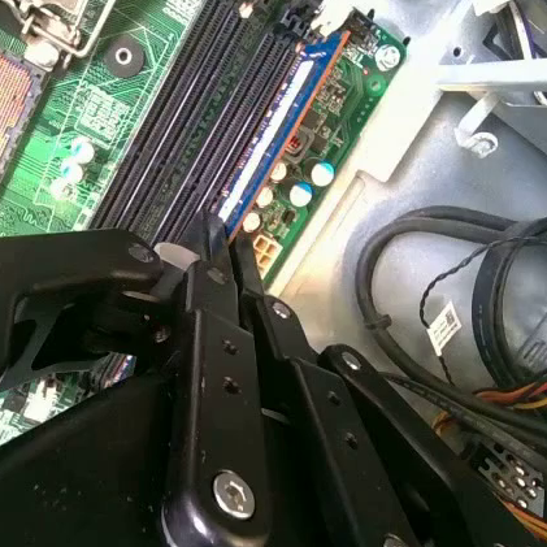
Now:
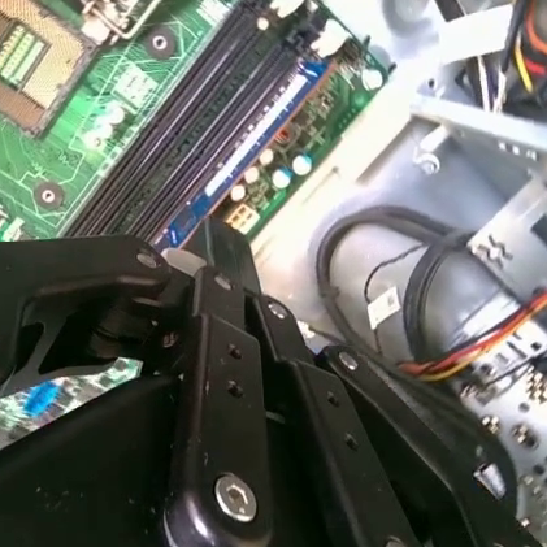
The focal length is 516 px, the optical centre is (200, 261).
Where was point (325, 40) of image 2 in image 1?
[326, 16]
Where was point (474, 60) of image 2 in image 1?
[507, 9]
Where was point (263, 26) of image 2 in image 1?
[246, 14]
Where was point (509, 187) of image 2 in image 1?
out of view
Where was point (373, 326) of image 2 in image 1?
[438, 353]
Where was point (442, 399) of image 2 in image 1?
[544, 430]
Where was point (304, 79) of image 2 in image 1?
[310, 64]
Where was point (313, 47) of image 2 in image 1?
[314, 26]
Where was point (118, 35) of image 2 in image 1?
[71, 54]
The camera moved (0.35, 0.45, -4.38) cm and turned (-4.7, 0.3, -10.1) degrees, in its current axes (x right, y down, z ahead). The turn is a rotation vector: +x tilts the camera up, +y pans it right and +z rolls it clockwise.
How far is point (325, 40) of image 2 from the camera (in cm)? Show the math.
Same point in image 1: (326, 16)
Lens distortion: small
Without the rotation = (326, 16) rotated by (4.7, -0.3, 10.1) degrees = (375, -10)
Disparity in x = 375 − 325 = 50 px
Pixels from centre = 375 − 200 = 175 px
Depth = (focal length × move right − pixels from centre × move ahead) / disparity = (516 × 0.35 − 175 × (-4.38)) / 50 = (180.6 − (-766.5)) / 50 = 947.1 / 50 = 18.9 cm
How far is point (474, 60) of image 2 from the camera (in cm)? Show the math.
Same point in image 1: (507, 9)
Lens distortion: small
Without the rotation = (507, 9) rotated by (4.7, -0.3, 10.1) degrees = (560, 16)
Disparity in x = 560 − 474 = 86 px
Pixels from centre = 560 − 200 = 360 px
Depth = (focal length × move right − pixels from centre × move ahead) / disparity = (516 × 0.35 − 360 × (-4.38)) / 86 = (180.6 − (-1576.8)) / 86 = 1757.4 / 86 = 20.4 cm
